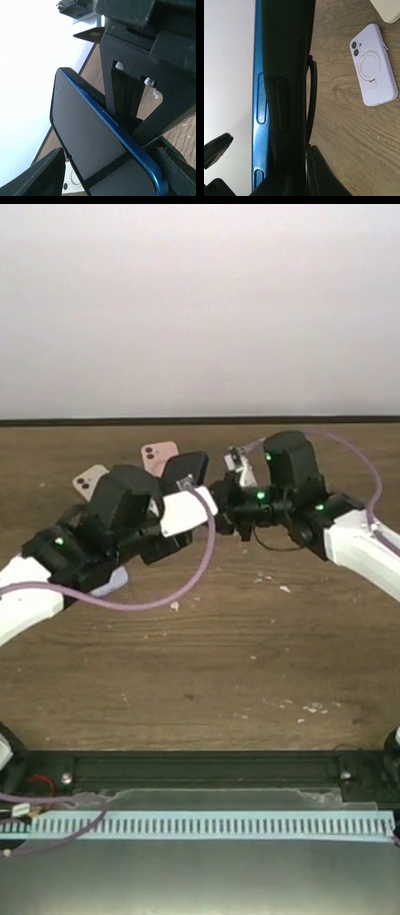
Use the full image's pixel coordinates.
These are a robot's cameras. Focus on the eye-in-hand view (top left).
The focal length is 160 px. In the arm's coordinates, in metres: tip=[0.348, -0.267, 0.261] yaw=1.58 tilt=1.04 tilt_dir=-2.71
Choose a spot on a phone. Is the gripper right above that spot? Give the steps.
Phone: at (94, 139)
Where the gripper would land: (112, 158)
Error right in the picture ≈ -0.017 m
Error up in the picture ≈ 0.015 m
Picture right, in the arm's axes = (cos(yaw), sin(yaw)) = (cos(1.58), sin(1.58)) = (-0.009, 1.000)
Picture up, in the arm's axes = (-sin(yaw), cos(yaw)) = (-1.000, -0.009)
Move = error right * picture right + error up * picture up = -0.017 * (-0.009, 1.000) + 0.015 * (-1.000, -0.009) = (-0.015, -0.017) m
New position = tip + move = (0.348, -0.267) + (-0.015, -0.017) = (0.333, -0.284) m
Length of the move = sqrt((-0.015)^2 + (-0.017)^2) = 0.023 m
Lined up (within 0.02 m)? 0.023 >= 0.02, so no
